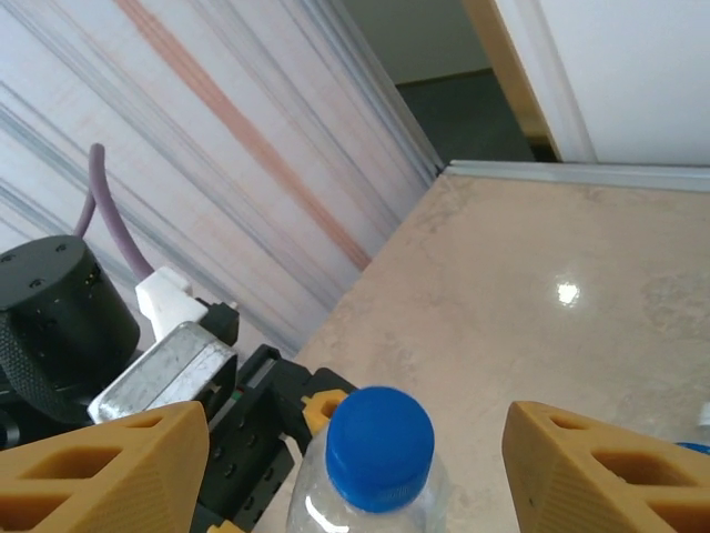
- How far must the fingertips go to be at the blue cap near (379, 444)?
- 3.0cm
